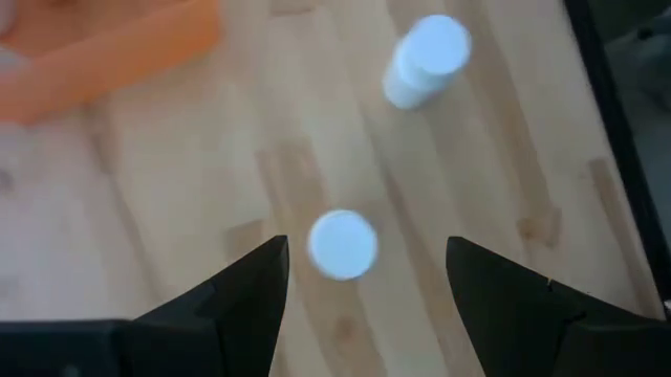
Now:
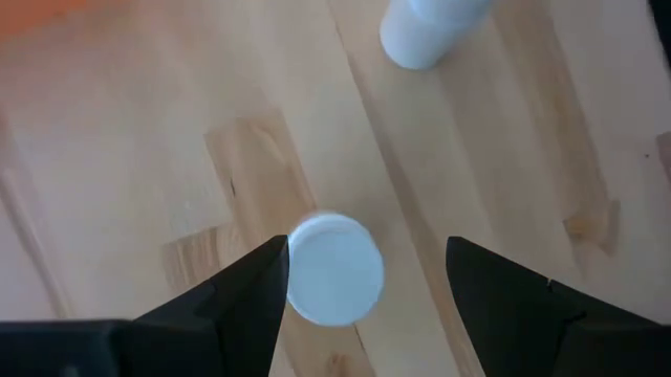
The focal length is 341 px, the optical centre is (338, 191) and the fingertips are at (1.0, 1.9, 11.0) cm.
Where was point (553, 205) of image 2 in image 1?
[508, 211]
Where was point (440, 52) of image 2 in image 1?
[424, 100]
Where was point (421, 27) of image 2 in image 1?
[406, 84]
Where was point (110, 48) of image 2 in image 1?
[194, 94]
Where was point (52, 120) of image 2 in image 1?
[150, 143]
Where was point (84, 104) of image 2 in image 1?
[173, 132]
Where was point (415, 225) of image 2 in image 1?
[404, 221]
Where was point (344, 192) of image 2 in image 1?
[352, 196]
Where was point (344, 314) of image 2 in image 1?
[347, 272]
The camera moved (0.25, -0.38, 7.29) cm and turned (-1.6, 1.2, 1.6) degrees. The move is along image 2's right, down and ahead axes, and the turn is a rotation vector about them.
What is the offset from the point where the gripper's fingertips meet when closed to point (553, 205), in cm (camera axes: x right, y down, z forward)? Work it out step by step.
Match in image 1: (508, 211)
Lens distortion: small
Without the rotation = (508, 211) rotated by (1.6, -1.2, -1.6) degrees = (499, 197)
Parallax in x = 499 - 553 = -54 px
Pixels from centre = 499 - 338 = 161 px
Depth = (focal length * move right - pixels from centre * move ahead) / parallax = (341 * 0.25 - 161 * 7.29) / (-54) = (85.25 - 1173.69) / (-54) = -1088.44 / (-54) = 20.2 cm
Right of the camera = (x - centre x) * depth / focal length = (553 - 338) * 20.2 / 341 = 12.7 cm
Down from the camera = (y - centre y) * depth / focal length = (205 - 191) * 20.2 / 341 = 0.8 cm
Offset = (right, down, depth) - fingertips = (12.7, 0.8, 20.2) - (1.0, 1.9, 11.0) = (11.7, -1.1, 9.2) cm
Between the fingers? no
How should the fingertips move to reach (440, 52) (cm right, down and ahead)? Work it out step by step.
Match in image 1: (424, 100)
Lens distortion: small
Without the rotation = (424, 100) rotated by (1.6, -1.2, -1.6) degrees = (414, 88)
Parallax in y = 88 - 52 = 36 px
Pixels from centre = 88 - 191 = -103 px
Depth = (focal length * move down - pixels from centre * move ahead) / parallax = (341 * (-0.38) - (-103) * 7.29) / 36 = (-129.58 - (-750.87)) / 36 = 621.29 / 36 = 17.3 cm
Right of the camera = (x - centre x) * depth / focal length = (440 - 338) * 17.3 / 341 = 5.2 cm
Down from the camera = (y - centre y) * depth / focal length = (52 - 191) * 17.3 / 341 = -7.1 cm
Offset = (right, down, depth) - fingertips = (5.2, -7.1, 17.3) - (1.0, 1.9, 11.0) = (4.2, -9.0, 6.3) cm
Between the fingers? no
